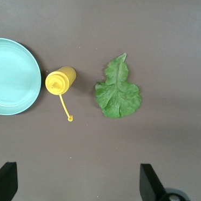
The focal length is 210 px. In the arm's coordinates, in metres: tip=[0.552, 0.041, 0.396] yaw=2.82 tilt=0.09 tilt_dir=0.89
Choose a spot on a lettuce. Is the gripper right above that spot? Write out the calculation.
Lettuce: pixel (118, 89)
Going straight down, the gripper lands at: (93, 85)
Gap right in the picture: about 0.067 m
Gap up in the picture: about -0.010 m
Picture right, in the arm's axes = (cos(yaw), sin(yaw)) = (cos(2.82), sin(2.82)) = (-0.949, 0.316)
Picture up, in the arm's axes = (-sin(yaw), cos(yaw)) = (-0.316, -0.949)
Move = gap right * picture right + gap up * picture up = 0.067 * (-0.949, 0.316) + (-0.010) * (-0.316, -0.949) = (-0.060, 0.031) m
Target = tip + move = (0.552, 0.041) + (-0.060, 0.031) = (0.492, 0.072) m
Distance to move = sqrt((-0.060)^2 + 0.031^2) = 0.068 m
Lined up (within 0.02 m)? 0.068 >= 0.02, so no
